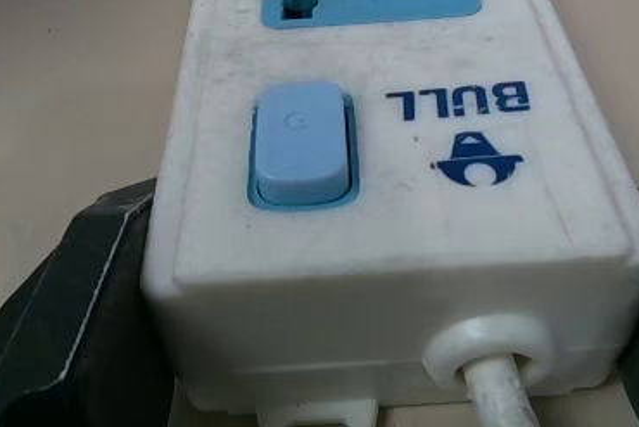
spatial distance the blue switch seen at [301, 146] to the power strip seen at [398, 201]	12 millimetres
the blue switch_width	10 millimetres
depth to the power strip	74 millimetres
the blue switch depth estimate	76 millimetres
